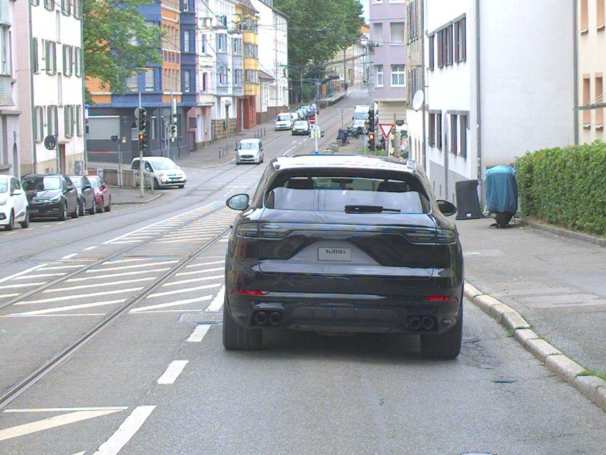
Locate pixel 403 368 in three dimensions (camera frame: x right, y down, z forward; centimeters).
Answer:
(77, 108, 1340)

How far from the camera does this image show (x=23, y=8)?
2518 inches

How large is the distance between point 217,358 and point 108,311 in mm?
4588

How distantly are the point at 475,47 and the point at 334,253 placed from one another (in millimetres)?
40699

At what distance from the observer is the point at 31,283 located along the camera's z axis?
22.6m

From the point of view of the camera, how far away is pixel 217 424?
33.7ft

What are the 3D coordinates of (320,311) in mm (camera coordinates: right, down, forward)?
(135, 636, 13229)

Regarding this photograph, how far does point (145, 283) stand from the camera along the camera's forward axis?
72.7 feet

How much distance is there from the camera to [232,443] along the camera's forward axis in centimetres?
957

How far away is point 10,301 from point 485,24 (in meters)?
31.9

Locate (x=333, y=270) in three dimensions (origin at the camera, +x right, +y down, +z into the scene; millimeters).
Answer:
(236, 323, 13245)

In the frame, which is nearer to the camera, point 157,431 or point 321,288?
point 157,431

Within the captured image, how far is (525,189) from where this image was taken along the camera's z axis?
37949mm

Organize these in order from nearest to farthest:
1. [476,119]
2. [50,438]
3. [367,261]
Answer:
[50,438], [367,261], [476,119]

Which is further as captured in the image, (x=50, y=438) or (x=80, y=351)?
(x=80, y=351)

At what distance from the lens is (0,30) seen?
62.6 m

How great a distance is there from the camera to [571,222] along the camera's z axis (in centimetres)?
3406

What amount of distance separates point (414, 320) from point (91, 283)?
9.86m

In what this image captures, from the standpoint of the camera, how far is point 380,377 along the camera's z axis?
12.9m

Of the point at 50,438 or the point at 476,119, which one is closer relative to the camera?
the point at 50,438

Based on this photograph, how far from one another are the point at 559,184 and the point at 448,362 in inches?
910

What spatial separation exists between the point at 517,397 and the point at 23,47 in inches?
2161

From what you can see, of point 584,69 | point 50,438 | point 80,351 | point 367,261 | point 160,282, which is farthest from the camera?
point 584,69
